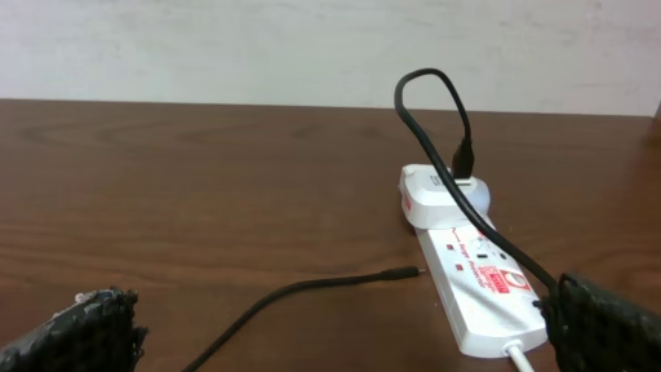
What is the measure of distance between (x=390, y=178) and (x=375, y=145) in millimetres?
76

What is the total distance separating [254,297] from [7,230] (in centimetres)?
23.1

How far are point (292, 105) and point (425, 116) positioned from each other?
19.2cm

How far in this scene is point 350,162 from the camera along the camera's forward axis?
482mm

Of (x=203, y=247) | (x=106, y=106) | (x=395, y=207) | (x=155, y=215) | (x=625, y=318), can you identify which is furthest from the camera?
(x=106, y=106)

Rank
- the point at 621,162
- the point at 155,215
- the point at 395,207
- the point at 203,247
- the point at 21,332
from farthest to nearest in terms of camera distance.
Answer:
the point at 621,162 > the point at 395,207 > the point at 155,215 > the point at 203,247 > the point at 21,332

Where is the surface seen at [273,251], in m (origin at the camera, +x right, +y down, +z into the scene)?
(-0.048, 0.054, 0.354)

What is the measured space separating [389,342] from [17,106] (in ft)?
1.902

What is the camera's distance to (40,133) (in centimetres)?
50.1

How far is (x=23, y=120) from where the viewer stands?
20.76 inches

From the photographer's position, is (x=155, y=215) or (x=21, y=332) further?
(x=155, y=215)

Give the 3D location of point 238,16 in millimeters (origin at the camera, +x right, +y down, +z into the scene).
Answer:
(-120, -221, 534)

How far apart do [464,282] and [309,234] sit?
0.137m

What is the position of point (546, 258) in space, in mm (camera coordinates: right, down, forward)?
(185, 62, 361)

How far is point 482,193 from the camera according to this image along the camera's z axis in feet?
1.129

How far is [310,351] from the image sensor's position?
27.6cm

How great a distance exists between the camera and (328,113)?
0.595 metres

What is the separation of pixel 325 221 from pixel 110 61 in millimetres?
393

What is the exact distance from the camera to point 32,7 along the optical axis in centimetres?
51.5

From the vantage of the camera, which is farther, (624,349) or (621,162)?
(621,162)

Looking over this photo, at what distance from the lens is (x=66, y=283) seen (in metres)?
0.312

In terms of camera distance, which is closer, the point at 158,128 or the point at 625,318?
the point at 625,318

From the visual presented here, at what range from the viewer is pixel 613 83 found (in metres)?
0.612
